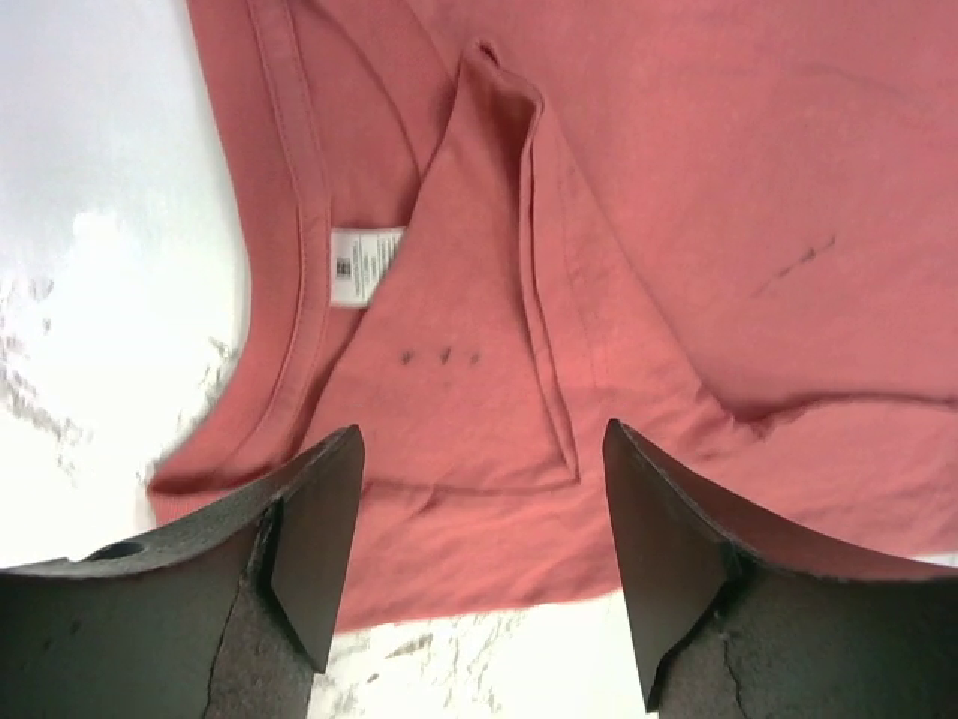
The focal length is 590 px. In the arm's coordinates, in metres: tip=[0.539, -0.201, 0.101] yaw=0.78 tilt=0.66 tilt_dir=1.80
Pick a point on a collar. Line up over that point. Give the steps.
Collar: at (292, 196)
Going straight down, the gripper lands at: (401, 347)
Offset right in the picture ≈ -0.034 m
Offset up in the picture ≈ 0.056 m
Picture right, in the arm's axes = (cos(yaw), sin(yaw)) = (cos(0.78), sin(0.78)) = (0.711, 0.703)
Picture up, in the arm's axes = (-sin(yaw), cos(yaw)) = (-0.703, 0.711)
Move = offset right · picture right + offset up · picture up = -0.034 · (0.711, 0.703) + 0.056 · (-0.703, 0.711) = (-0.064, 0.016) m
Goal = tip + move = (0.539, -0.201) + (-0.064, 0.016) = (0.475, -0.185) m
Length of the move = √((-0.064)² + 0.016²) = 0.066 m
Lined up before the move (within 0.02 m)? 0.066 ≥ 0.02, so no
